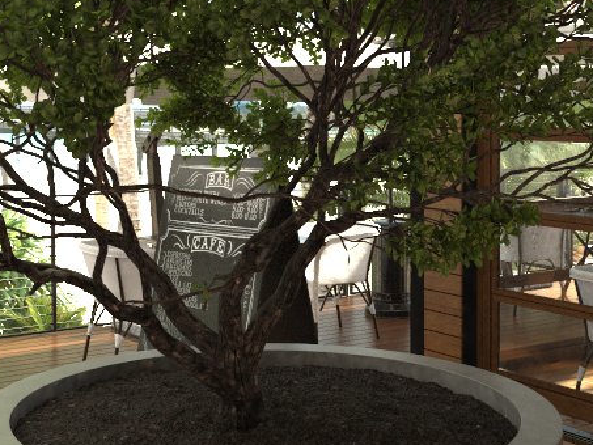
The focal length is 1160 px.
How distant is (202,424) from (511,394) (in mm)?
923

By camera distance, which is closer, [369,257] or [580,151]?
[580,151]

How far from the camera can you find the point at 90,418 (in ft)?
10.7

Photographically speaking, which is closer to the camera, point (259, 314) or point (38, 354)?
point (259, 314)

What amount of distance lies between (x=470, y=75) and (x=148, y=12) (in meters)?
0.60

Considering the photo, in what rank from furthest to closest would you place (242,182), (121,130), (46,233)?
(46,233) > (121,130) > (242,182)

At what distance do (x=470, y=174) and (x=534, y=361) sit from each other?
4489 millimetres

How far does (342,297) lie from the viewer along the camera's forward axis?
9754 mm

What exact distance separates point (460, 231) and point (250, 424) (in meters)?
1.17

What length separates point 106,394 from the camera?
3499 millimetres

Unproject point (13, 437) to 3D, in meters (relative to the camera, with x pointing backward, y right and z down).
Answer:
(-3.00, -0.73, 0.55)

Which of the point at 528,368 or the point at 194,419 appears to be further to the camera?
the point at 528,368

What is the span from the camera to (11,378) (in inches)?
277

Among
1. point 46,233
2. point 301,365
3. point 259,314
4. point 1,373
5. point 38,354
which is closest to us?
point 259,314

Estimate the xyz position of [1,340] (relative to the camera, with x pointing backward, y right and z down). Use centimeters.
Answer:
(-807, -205, 82)

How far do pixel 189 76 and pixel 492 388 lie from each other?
154cm

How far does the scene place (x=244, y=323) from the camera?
566cm

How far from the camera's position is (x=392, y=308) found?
887cm

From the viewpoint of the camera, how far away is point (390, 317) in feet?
29.1

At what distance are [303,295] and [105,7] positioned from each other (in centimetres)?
424

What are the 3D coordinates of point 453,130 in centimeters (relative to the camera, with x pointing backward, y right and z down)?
(-207, 28, -16)

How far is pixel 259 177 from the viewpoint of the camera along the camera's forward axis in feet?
13.3

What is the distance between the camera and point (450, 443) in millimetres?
3079
